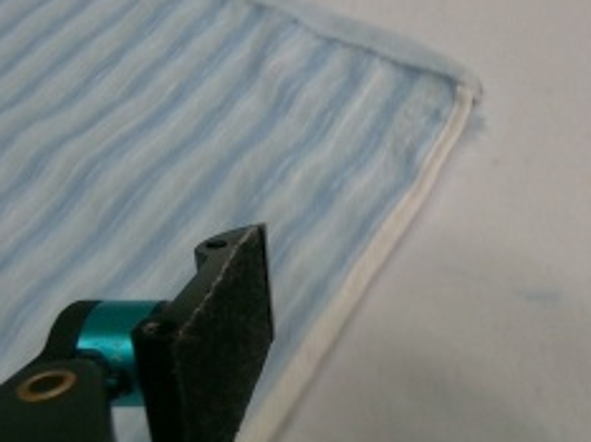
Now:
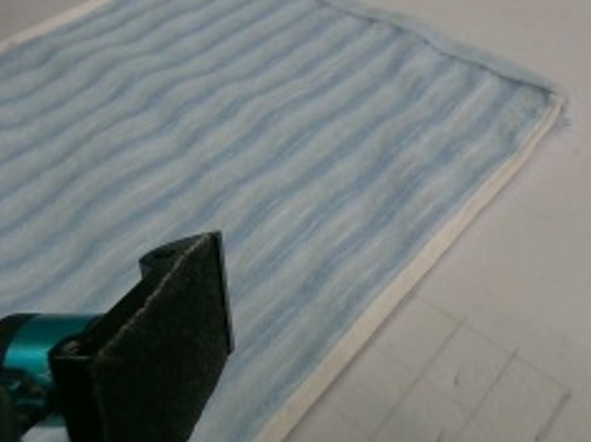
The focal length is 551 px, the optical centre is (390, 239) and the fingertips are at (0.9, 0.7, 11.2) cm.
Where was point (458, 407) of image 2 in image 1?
out of view
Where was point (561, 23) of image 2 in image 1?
out of view
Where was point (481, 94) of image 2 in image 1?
[369, 94]
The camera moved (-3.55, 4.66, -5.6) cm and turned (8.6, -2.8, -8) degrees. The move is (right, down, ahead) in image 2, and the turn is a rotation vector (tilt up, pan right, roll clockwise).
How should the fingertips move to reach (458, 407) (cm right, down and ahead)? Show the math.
Match in image 1: out of view, so can't triangulate
Estimated depth ≈ 16.3 cm
Right of the camera = (x − centre x) × depth / focal length = (458 − 390) × 16.3 / 551 = 2.0 cm
Down from the camera = (y − centre y) × depth / focal length = (407 − 239) × 16.3 / 551 = 5.0 cm
From the fingertips = (right, down, depth) − fingertips = (2.0, 5.0, 16.3) − (0.9, 0.7, 11.2) = (1.1, 4.3, 5.1) cm
Would the fingertips close on that exact spot? no
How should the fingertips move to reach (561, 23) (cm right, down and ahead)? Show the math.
Match in image 1: out of view, so can't triangulate
Estimated depth ≈ 30.2 cm
Right of the camera = (x − centre x) × depth / focal length = (561 − 390) × 30.2 / 551 = 9.4 cm
Down from the camera = (y − centre y) × depth / focal length = (23 − 239) × 30.2 / 551 = -11.8 cm
From the fingertips = (right, down, depth) − fingertips = (9.4, -11.8, 30.2) − (0.9, 0.7, 11.2) = (8.5, -12.5, 19.0) cm
Would the fingertips close on that exact spot? no
